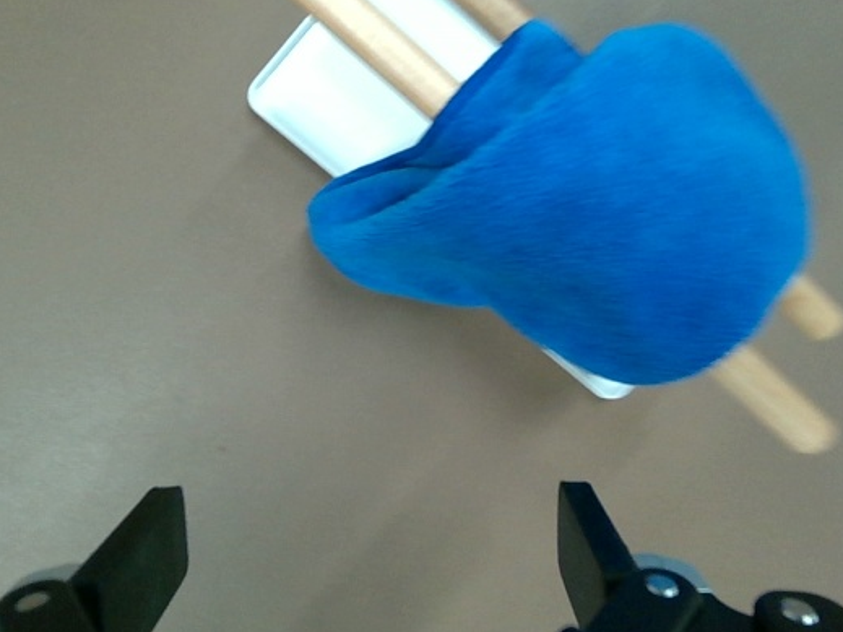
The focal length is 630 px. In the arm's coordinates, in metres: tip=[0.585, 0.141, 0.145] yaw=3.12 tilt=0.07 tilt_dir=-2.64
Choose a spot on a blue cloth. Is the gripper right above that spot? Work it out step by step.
Blue cloth: pixel (609, 195)
Going straight down, the gripper lands at: (376, 366)
Offset right in the image ≈ 0.067 m
Offset up in the image ≈ 0.078 m
Image right, in the arm's axes = (cos(yaw), sin(yaw)) = (cos(3.12), sin(3.12)) = (-1.000, 0.022)
Image up, in the arm's axes = (-sin(yaw), cos(yaw)) = (-0.022, -1.000)
Move = offset right * image right + offset up * image up = 0.067 * (-1.000, 0.022) + 0.078 * (-0.022, -1.000) = (-0.069, -0.077) m
New position = tip + move = (0.585, 0.141) + (-0.069, -0.077) = (0.516, 0.064) m
Distance to move = sqrt((-0.069)^2 + (-0.077)^2) = 0.103 m
Lined up (within 0.02 m)? 0.103 >= 0.02, so no
